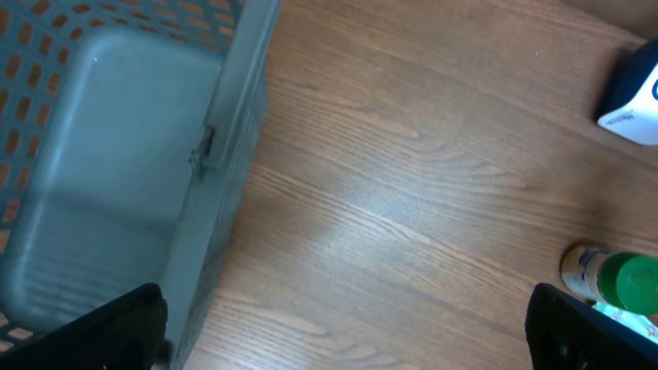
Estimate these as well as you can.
camera frame (x right, y down, z forward): where is the round lid relative to the fingertip point, in millimeters?
Answer: [335, 79, 267]
